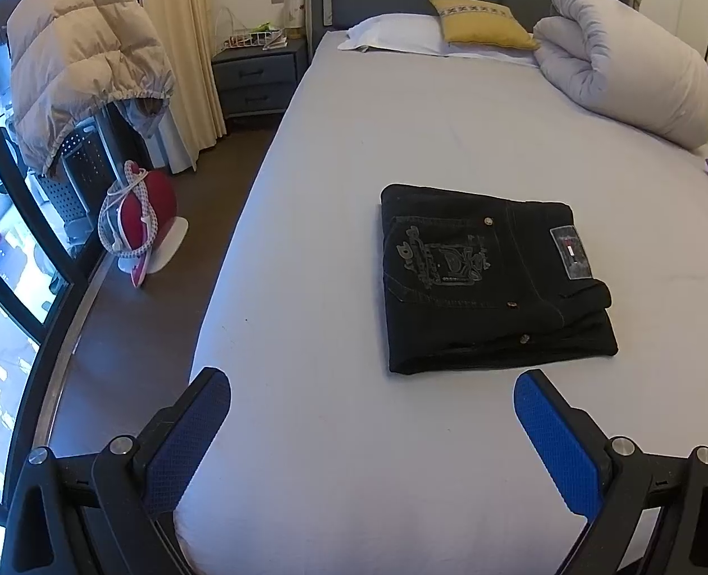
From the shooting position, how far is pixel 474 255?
37.0 centimetres

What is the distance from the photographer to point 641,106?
2.138 ft

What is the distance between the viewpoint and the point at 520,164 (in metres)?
0.536

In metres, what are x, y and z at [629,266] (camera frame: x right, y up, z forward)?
(0.393, 0.026, 0.381)

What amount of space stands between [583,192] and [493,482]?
499 millimetres

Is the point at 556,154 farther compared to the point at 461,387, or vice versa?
the point at 556,154

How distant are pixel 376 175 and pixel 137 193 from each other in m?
0.927

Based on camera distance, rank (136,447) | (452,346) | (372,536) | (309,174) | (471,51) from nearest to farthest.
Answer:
(136,447) < (372,536) < (452,346) < (309,174) < (471,51)

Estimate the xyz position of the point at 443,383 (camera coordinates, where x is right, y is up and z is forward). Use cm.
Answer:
(8.1, -8.8, 30.0)

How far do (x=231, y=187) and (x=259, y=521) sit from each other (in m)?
1.522

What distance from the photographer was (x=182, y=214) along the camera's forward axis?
1.402 metres

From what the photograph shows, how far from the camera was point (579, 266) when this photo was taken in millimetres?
355

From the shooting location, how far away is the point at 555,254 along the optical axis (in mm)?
368

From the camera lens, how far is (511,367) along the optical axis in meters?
0.303

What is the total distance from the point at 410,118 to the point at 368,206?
0.316m

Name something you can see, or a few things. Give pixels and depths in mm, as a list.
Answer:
- bed (360, 147): 569 mm

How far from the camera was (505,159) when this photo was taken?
545mm

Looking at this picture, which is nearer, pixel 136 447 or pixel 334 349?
pixel 136 447
